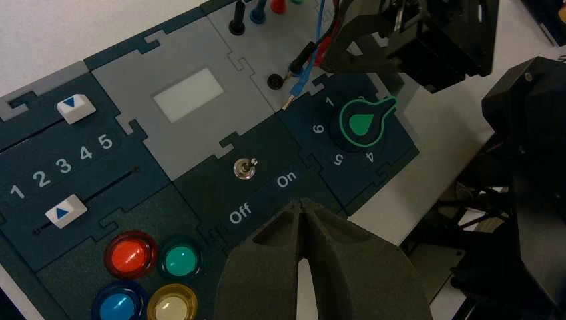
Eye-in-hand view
depth from camera for the spot at 455,297
Report lengths in centimeters. Just the number.
38.8

Estimate the camera's range to the spot at 554,97. Report lengths in centimeters. Just the number.
27.1

Looking at this photo, what's the depth of the spot at 533,74, in centimeters? Just the number.
31.6

Is the spot at 558,140 set back farther from the camera than the spot at 169,269?
Yes

Guess how far the spot at 239,279 is from the lens. Report lengths in centimeters. Just the number.
7.1

For this image, determine the depth of the spot at 157,144. Report lengths in centimeters. Just the number.
21.2

